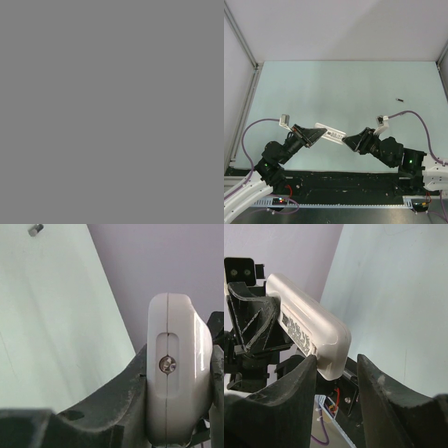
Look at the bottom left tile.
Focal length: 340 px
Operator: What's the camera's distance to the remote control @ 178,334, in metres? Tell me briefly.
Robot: Maybe 0.107 m.
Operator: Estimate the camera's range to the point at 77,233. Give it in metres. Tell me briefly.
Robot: 0.752 m or so.
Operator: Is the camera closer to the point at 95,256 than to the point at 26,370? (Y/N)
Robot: N
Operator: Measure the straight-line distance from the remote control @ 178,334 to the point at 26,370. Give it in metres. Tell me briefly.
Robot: Looks like 0.370 m.
